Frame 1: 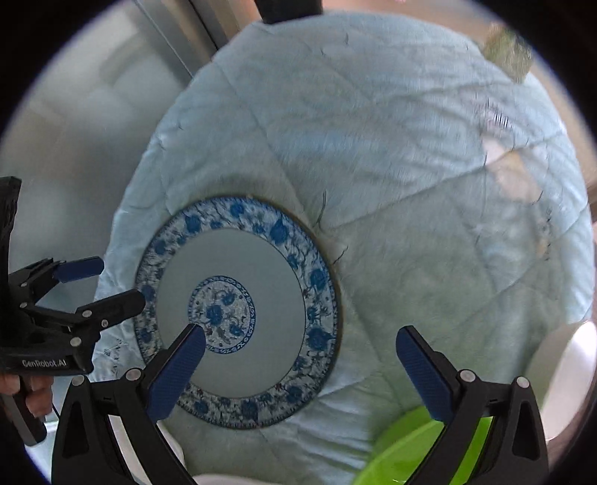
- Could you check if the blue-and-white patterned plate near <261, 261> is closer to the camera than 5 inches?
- no
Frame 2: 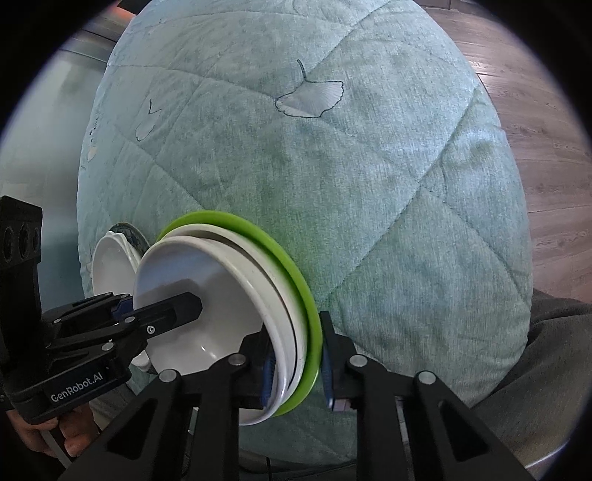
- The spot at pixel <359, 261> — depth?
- Along the camera's viewing axis, the spot at pixel <359, 261> is 5 inches out.
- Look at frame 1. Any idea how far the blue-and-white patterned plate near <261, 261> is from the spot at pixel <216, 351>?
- As the crow flies, the blue-and-white patterned plate near <261, 261> to the spot at pixel <216, 351> is 3 inches.
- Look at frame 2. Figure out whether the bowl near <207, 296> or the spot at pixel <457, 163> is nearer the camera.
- Between the spot at pixel <457, 163> and the bowl near <207, 296>, the lens is nearest to the spot at pixel <457, 163>.
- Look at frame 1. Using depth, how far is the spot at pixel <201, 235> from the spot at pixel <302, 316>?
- The vector from the spot at pixel <201, 235> to the spot at pixel <302, 316> has a length of 4 inches.
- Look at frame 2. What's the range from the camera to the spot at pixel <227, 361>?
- The scene depth at the spot at pixel <227, 361> is 3 inches.
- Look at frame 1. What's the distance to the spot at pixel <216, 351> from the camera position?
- The distance between the lens and the spot at pixel <216, 351> is 6 inches.
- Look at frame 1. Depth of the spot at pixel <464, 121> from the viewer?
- Looking through the camera, the spot at pixel <464, 121> is about 6 inches away.
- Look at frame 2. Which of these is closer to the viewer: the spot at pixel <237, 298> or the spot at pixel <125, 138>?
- In the depth comparison of the spot at pixel <237, 298> and the spot at pixel <125, 138>, the closer one is the spot at pixel <237, 298>.
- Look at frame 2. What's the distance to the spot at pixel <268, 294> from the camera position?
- The estimated depth of the spot at pixel <268, 294> from the camera is 3 inches.
